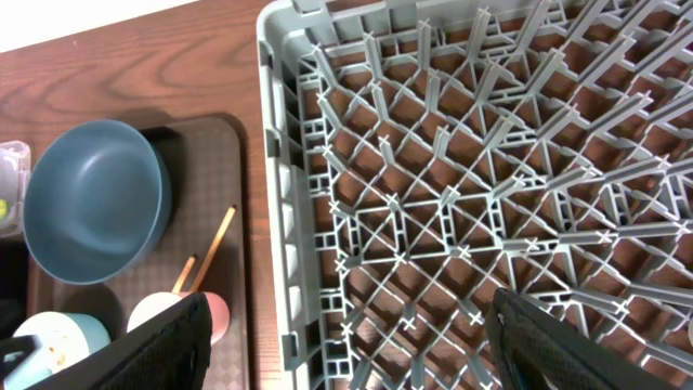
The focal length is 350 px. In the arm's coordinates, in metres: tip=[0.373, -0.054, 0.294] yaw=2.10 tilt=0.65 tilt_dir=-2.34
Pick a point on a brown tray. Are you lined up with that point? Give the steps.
Brown tray: pixel (196, 144)
Going straight down, the gripper lands at: (398, 277)
Gap right in the image ≈ -0.258 m
Gap up in the image ≈ 0.165 m
Image right, in the arm's axes = (cos(yaw), sin(yaw)) = (cos(2.10), sin(2.10)) = (-0.505, 0.863)
Image up, in the arm's axes = (-sin(yaw), cos(yaw)) = (-0.863, -0.505)
Move = gap right · image right + gap up · image up = -0.258 · (-0.505, 0.863) + 0.165 · (-0.863, -0.505) = (-0.012, -0.306) m
Target = tip + move = (0.373, -0.054) + (-0.012, -0.306) = (0.361, -0.360) m
Distance to move = √((-0.012)² + (-0.306)²) = 0.306 m
Lined up (within 0.02 m)? 0.306 ≥ 0.02, so no
